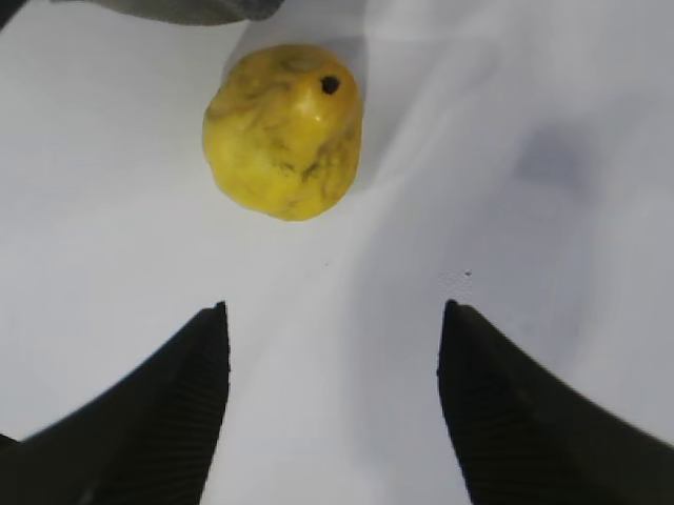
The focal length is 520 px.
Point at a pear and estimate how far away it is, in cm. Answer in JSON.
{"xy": [282, 132], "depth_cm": 18.1}
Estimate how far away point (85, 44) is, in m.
0.23
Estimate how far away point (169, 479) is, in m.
0.08
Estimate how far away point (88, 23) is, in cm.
23.2
